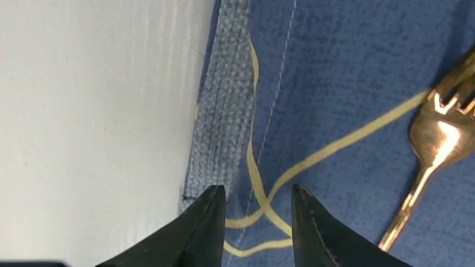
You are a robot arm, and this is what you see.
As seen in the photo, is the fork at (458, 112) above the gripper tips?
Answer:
yes
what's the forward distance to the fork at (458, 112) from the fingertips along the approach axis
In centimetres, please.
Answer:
1.1
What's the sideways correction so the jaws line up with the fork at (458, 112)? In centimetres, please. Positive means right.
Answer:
6.6
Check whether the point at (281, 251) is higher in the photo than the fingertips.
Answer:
no
